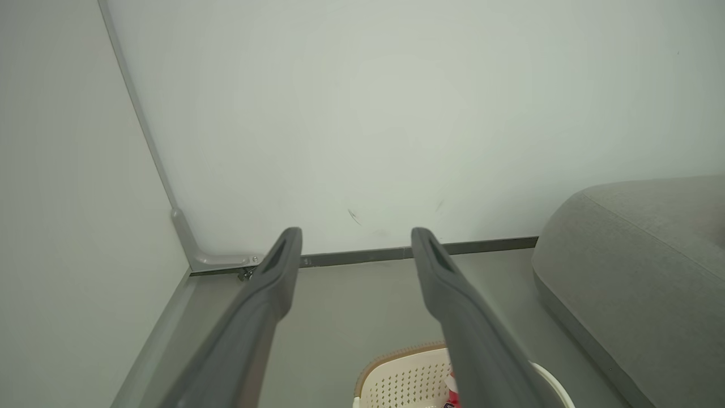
How far from the camera would you say the spot at (79, 381) is?
[1] 26 centimetres
[2] 42 centimetres
=> 2
camera to the spot at (618, 314) distance pls
[1] 95 centimetres
[2] 47 centimetres
[3] 67 centimetres
=> 2
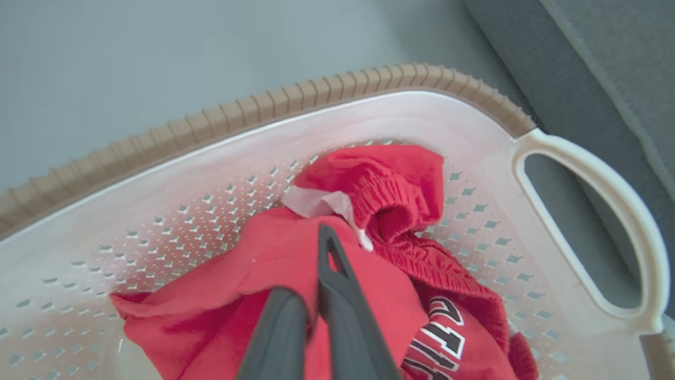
How far from the camera would you say the spot at (487, 192) is?
[1] 9 centimetres
[2] 4 centimetres
[3] 36 centimetres
[4] 18 centimetres
=> 4
camera to the spot at (116, 79) distance pls
[1] 56 centimetres
[2] 28 centimetres
=> 2
